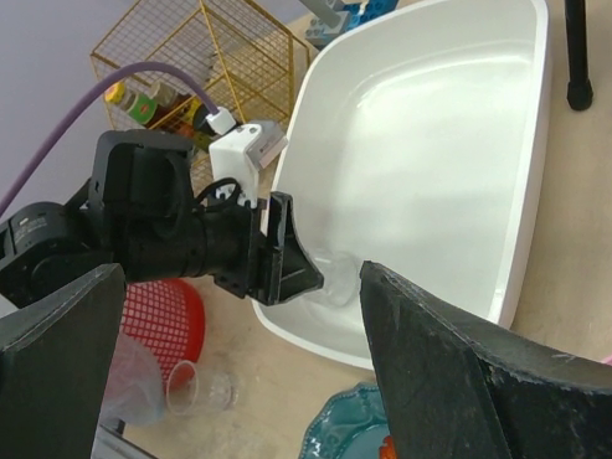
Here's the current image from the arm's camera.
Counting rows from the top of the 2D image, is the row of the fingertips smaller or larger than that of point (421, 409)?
Smaller
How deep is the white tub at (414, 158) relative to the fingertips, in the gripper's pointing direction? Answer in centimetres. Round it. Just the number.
31
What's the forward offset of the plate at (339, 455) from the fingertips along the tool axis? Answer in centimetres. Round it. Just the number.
4
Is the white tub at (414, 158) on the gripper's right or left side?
right
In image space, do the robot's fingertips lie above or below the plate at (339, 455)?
Above
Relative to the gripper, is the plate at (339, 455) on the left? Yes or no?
No
